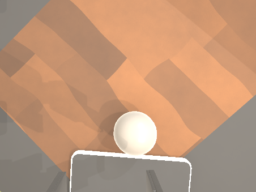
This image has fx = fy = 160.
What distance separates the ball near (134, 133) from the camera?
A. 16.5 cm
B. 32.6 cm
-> A
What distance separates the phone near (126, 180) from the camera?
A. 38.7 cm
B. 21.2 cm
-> B
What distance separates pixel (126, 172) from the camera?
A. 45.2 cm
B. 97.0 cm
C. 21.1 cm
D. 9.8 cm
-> C
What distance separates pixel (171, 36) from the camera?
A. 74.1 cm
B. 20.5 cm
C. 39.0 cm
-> B
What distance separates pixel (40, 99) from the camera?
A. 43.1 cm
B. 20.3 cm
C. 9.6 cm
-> B
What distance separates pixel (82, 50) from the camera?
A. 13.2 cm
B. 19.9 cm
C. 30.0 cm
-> B
